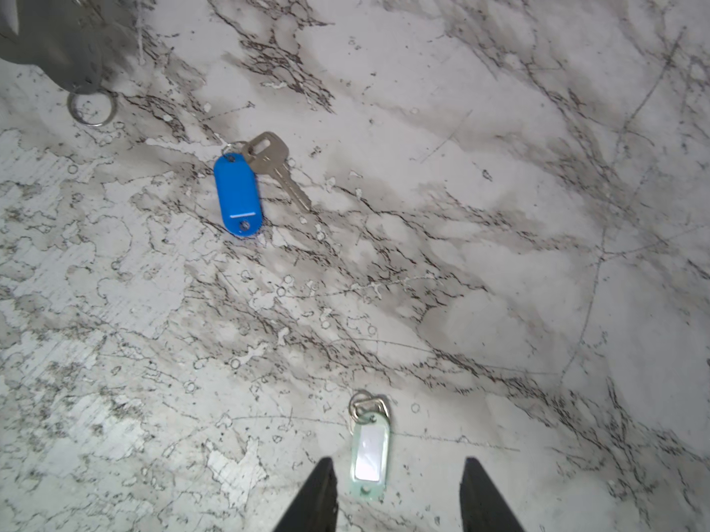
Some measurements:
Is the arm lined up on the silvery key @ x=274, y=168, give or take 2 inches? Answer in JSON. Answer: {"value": false}
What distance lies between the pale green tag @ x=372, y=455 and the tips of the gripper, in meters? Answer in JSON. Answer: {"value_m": 0.117}
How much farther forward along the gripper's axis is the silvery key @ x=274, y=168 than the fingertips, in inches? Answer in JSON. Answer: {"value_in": 6.3}
